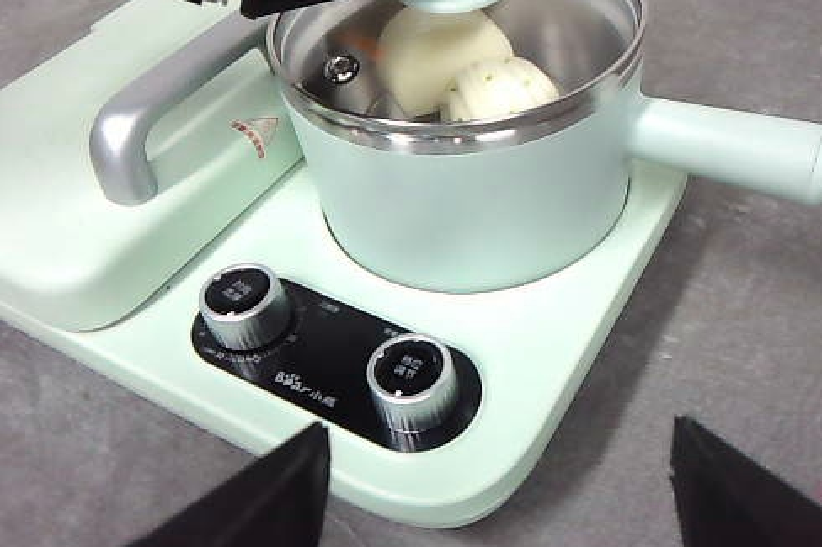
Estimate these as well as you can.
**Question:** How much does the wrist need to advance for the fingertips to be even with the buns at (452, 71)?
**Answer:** About 0.256 metres

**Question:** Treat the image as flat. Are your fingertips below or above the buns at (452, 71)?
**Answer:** Below

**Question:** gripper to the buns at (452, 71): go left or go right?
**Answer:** Left

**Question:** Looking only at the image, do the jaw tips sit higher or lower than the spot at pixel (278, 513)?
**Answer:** Higher

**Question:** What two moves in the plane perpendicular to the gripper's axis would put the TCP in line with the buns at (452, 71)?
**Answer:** 0.021 metres left, 0.028 metres up

